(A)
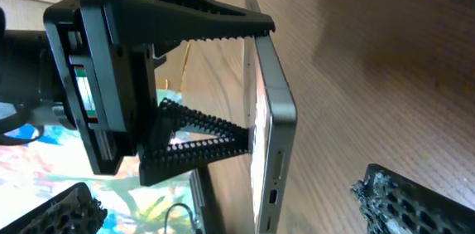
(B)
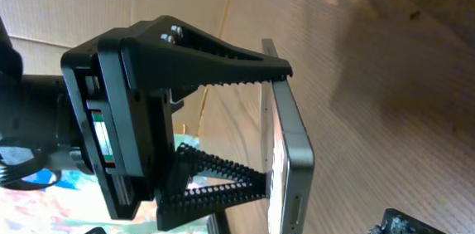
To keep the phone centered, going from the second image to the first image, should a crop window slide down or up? Up
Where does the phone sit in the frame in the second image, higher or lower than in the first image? Lower
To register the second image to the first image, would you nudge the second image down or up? Up
